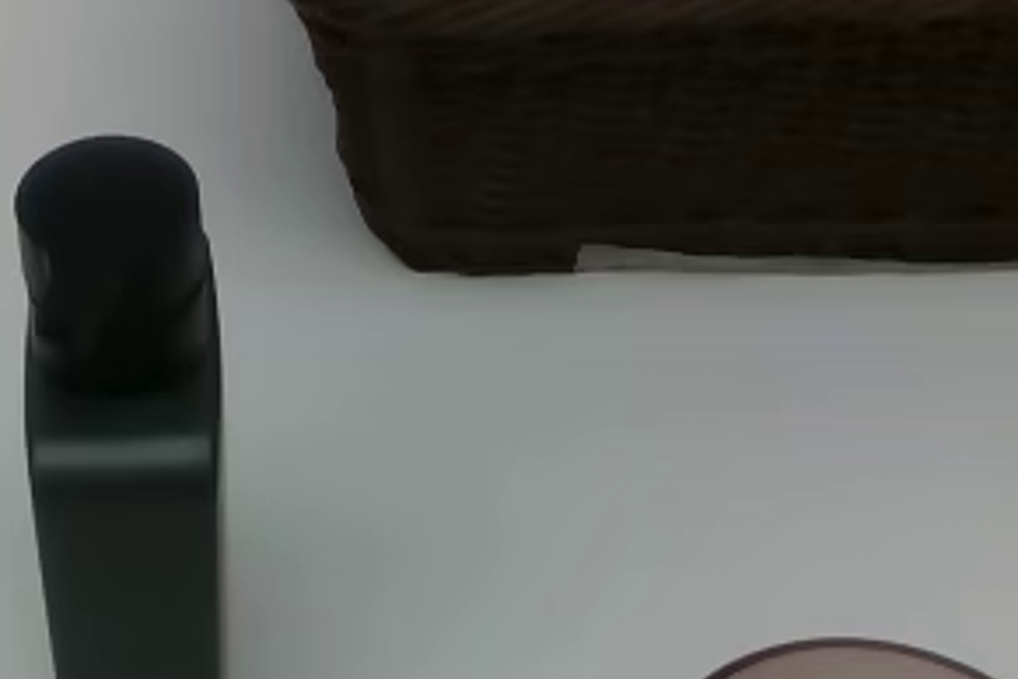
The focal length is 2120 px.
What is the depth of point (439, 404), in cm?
50.5
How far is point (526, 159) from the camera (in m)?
0.493
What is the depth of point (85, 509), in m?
0.359
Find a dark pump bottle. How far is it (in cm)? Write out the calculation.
Position in the image: (120, 365)
Edges: (30, 461), (219, 455)
Span in pixels = √((219 − 30)² + (461 − 455)²) = 189 px
Real span ≈ 3.1 cm
Depth = focal length × real span / span in pixels = 2120 × 3.1 / 189 = 34.8 cm
